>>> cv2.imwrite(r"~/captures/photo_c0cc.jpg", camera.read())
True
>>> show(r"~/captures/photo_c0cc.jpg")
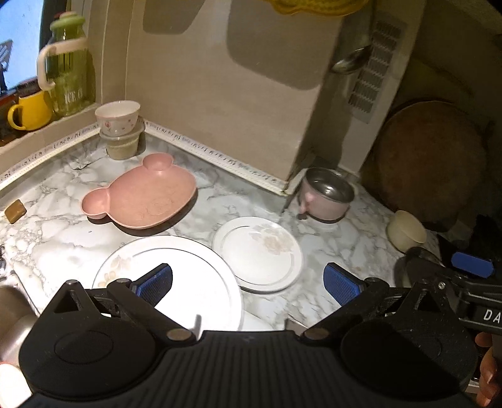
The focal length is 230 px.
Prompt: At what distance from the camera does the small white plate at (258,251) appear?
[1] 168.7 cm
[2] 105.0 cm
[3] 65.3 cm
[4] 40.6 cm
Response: [4] 40.6 cm

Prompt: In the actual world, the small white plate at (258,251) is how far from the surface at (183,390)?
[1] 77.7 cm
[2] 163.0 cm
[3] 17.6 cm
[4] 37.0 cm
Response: [4] 37.0 cm

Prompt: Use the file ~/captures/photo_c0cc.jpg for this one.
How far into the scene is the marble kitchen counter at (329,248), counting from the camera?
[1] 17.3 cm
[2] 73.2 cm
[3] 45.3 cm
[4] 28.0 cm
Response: [3] 45.3 cm

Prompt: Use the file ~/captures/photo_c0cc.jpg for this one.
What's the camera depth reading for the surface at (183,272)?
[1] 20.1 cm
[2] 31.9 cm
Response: [2] 31.9 cm

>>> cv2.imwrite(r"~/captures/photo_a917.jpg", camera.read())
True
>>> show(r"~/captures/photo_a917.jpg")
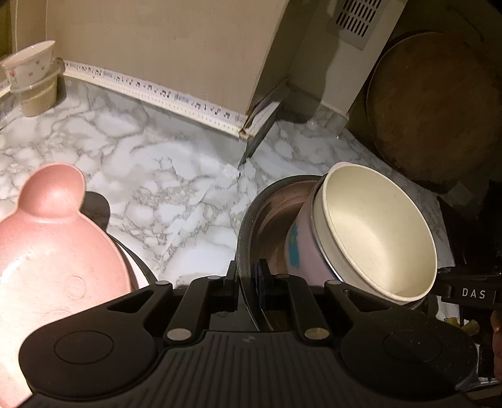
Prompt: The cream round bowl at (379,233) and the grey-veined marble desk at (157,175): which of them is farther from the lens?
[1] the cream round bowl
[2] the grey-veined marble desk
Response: [2] the grey-veined marble desk

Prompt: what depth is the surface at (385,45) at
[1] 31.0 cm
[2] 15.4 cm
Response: [1] 31.0 cm

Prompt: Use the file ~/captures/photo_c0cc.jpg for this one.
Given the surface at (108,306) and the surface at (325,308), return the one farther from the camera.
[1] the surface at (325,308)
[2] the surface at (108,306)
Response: [1] the surface at (325,308)

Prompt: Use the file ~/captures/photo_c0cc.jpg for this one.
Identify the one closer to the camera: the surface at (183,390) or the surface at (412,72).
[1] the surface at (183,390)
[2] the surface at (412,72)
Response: [1] the surface at (183,390)

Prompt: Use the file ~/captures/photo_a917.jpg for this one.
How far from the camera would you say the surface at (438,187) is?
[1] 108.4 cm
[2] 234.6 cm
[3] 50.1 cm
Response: [3] 50.1 cm

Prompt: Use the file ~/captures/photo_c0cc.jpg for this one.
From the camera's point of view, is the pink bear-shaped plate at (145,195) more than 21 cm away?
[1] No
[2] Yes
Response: [2] Yes

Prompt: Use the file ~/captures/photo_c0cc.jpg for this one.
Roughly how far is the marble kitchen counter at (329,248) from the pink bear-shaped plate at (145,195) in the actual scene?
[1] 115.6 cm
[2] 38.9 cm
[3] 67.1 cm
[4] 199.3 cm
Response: [2] 38.9 cm

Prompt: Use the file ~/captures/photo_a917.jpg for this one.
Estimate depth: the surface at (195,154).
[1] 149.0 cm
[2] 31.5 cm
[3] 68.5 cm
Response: [2] 31.5 cm

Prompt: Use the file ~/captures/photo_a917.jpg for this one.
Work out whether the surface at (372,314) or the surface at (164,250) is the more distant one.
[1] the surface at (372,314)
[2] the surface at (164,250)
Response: [2] the surface at (164,250)

